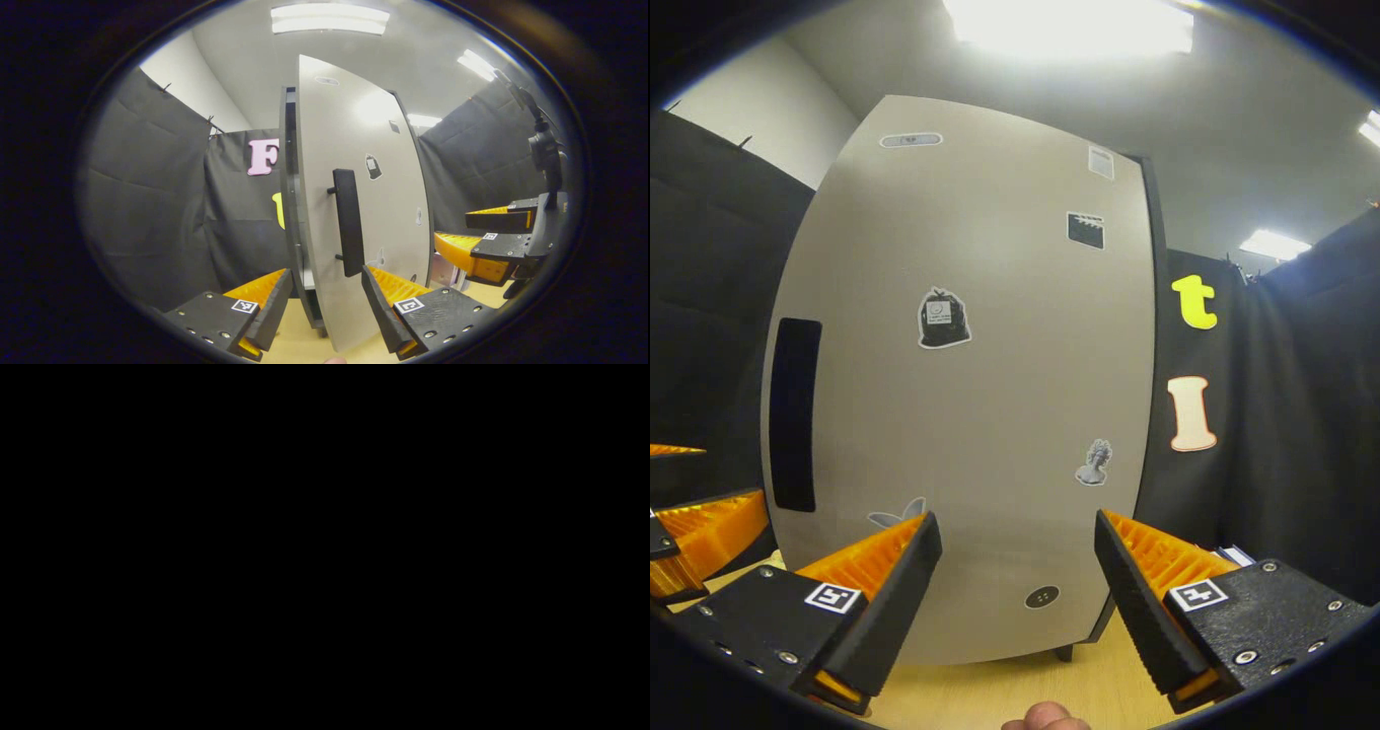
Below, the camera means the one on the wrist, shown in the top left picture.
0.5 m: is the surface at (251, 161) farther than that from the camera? Yes
